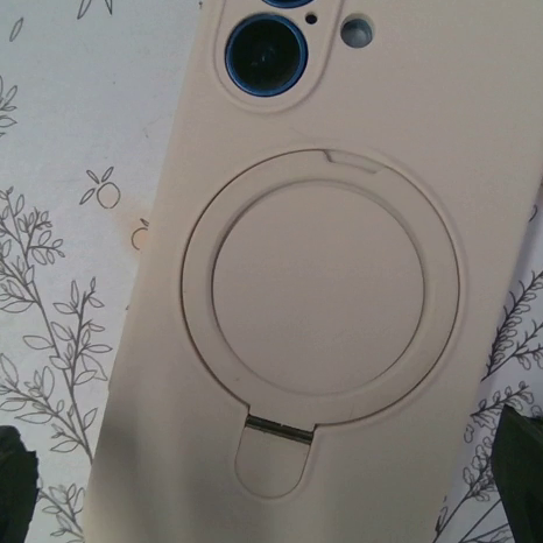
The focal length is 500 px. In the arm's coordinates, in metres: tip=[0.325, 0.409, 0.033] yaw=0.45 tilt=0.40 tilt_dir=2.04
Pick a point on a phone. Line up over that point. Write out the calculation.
Phone: pixel (372, 99)
Going straight down, the gripper lands at: (275, 413)
Gap right in the picture ≈ 0.022 m
Gap up in the picture ≈ 0.071 m
Picture right, in the arm's axes = (cos(yaw), sin(yaw)) = (cos(0.45), sin(0.45)) = (0.900, 0.435)
Picture up, in the arm's axes = (-sin(yaw), cos(yaw)) = (-0.435, 0.900)
Move = gap right × picture right + gap up × picture up = 0.022 × (0.900, 0.435) + 0.071 × (-0.435, 0.900) = (-0.011, 0.073) m
Target = tip + move = (0.325, 0.409) + (-0.011, 0.073) = (0.314, 0.482) m
Length of the move = √((-0.011)² + 0.073²) = 0.074 m
Lined up already (within 0.02 m)? 0.074 ≥ 0.02, so no
